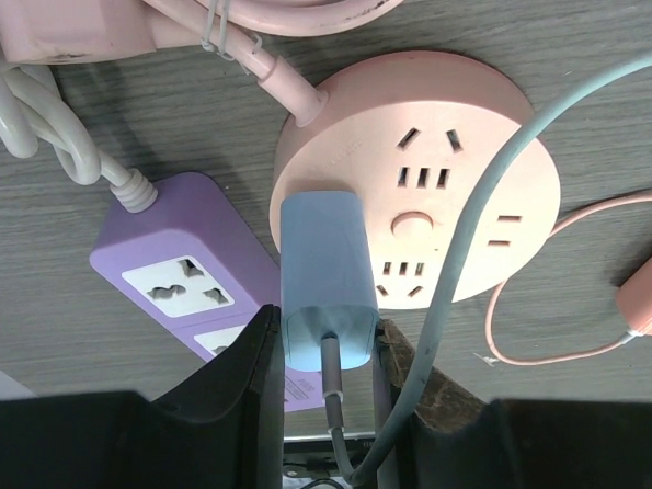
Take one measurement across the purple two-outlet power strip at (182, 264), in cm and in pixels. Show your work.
Real size ≈ 5.7 cm
Edges: (136, 303), (240, 217)
Size in the image = √((240 - 136)² + (303 - 217)²) = 135 px
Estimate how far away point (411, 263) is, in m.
0.183
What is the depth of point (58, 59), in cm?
11.2
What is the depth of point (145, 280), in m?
0.188
